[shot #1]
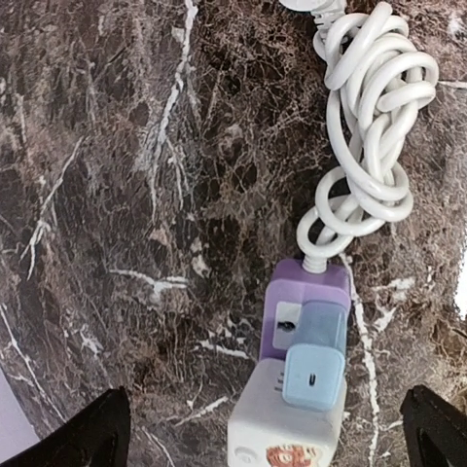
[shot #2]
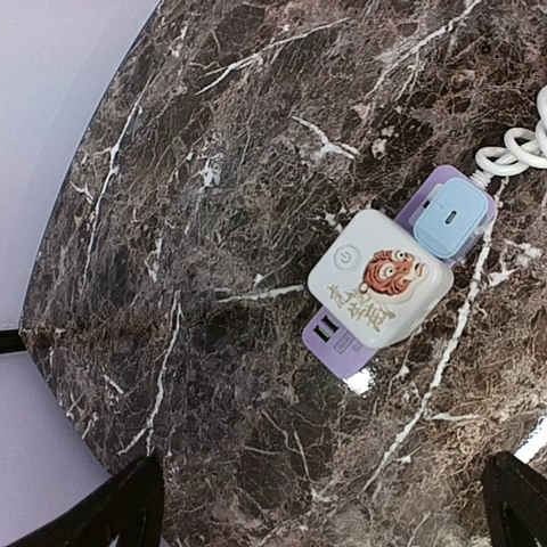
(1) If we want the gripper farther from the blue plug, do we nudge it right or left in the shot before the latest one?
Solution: left
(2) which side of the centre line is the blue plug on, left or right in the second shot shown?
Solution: right
